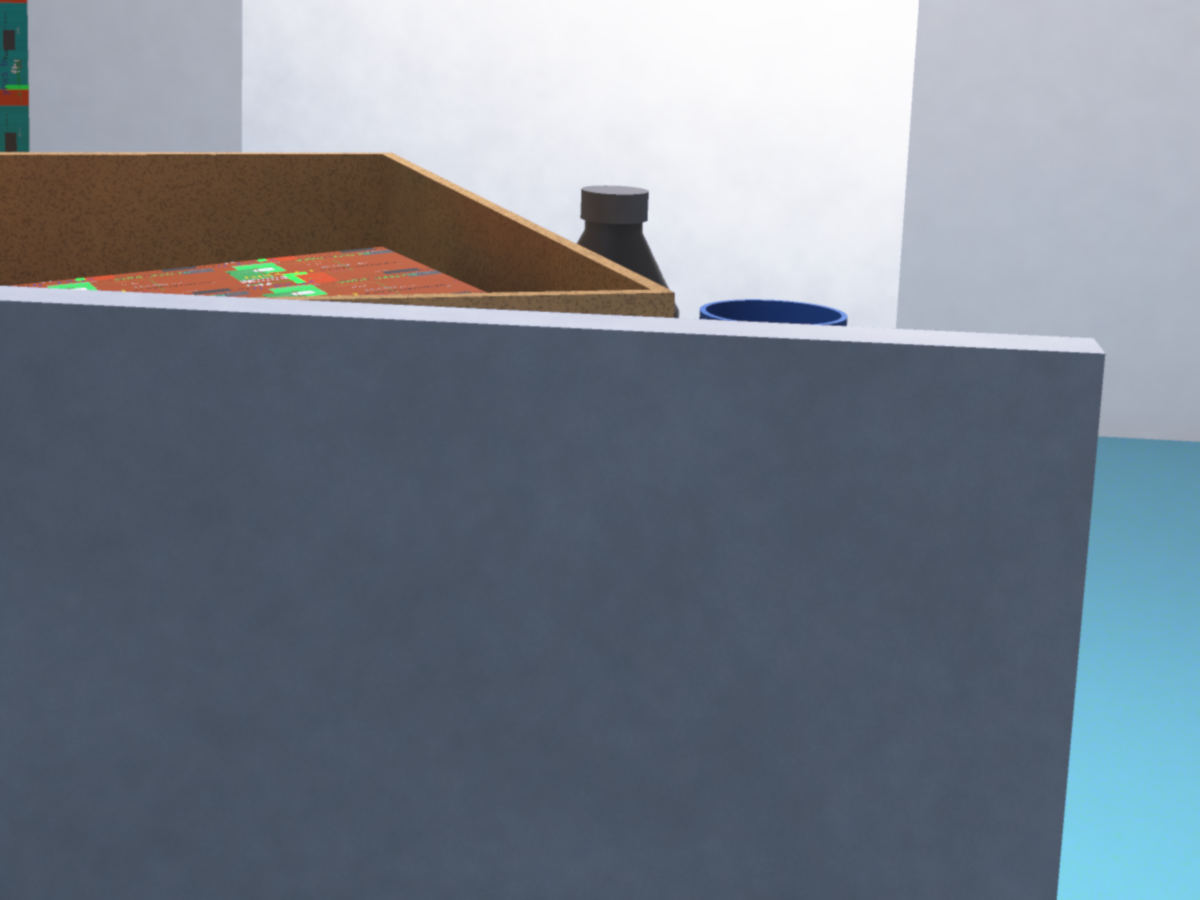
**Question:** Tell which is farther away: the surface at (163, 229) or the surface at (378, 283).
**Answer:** The surface at (163, 229)

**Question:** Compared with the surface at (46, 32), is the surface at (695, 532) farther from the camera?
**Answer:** No

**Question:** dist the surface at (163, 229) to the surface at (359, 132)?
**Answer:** 143.0 cm

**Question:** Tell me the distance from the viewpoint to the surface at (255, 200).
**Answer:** 119.8 cm

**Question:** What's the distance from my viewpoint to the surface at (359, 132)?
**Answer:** 259.8 cm

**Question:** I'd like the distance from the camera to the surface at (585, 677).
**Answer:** 62.8 cm

